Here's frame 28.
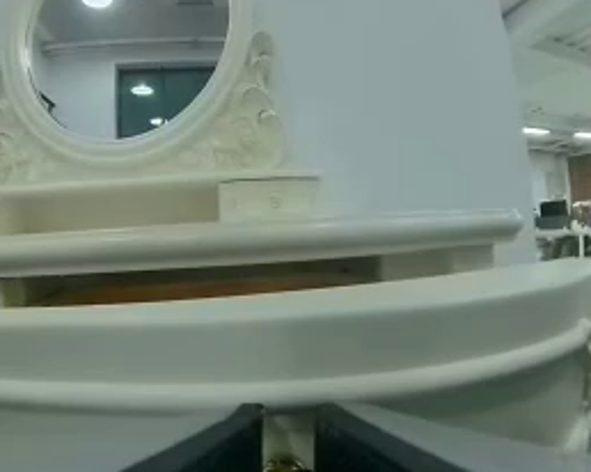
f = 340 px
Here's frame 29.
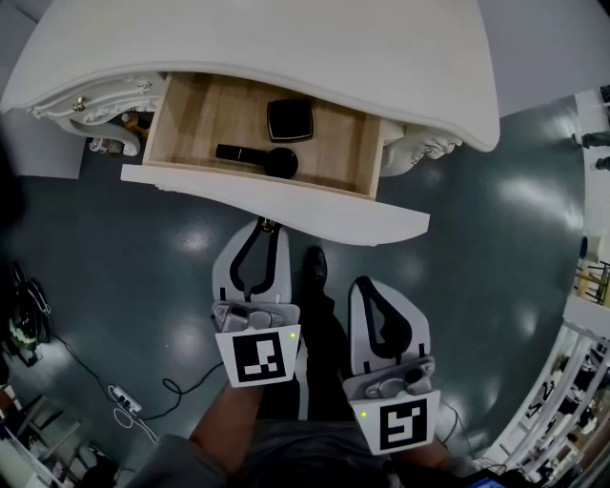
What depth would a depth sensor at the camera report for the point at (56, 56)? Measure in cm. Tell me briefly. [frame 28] I'd estimate 61.7 centimeters.
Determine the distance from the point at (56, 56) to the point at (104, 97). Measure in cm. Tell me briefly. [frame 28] Close to 16.0 centimeters.
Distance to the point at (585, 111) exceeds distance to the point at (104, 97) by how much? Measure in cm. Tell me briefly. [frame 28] About 400.5 centimeters.
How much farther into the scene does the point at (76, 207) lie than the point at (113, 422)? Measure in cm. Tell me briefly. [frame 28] By about 42.0 centimeters.
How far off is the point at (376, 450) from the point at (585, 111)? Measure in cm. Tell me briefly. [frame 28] approx 699.3 centimeters
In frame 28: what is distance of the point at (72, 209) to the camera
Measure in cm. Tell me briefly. It's 53.4 centimeters away.
